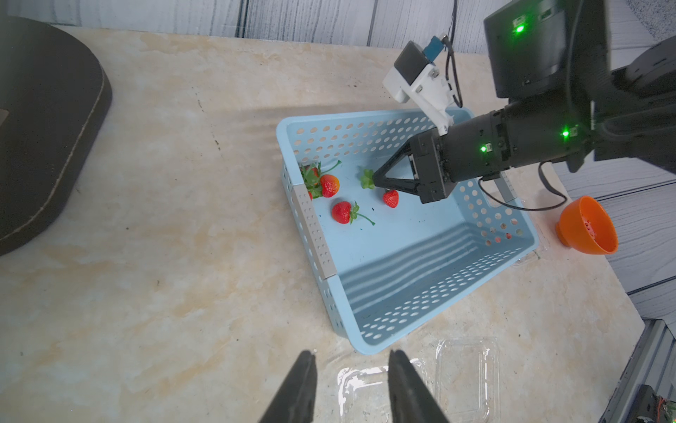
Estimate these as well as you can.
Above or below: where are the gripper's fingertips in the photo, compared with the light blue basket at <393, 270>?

below

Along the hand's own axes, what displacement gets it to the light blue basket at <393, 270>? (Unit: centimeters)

6.4 right, 10.3 down, 17.8 forward

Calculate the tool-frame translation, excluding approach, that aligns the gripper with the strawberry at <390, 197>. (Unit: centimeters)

6.5 right, 3.2 down

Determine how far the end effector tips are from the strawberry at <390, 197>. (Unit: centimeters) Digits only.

24.5

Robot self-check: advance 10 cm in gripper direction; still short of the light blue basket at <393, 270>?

yes

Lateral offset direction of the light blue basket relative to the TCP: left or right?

right

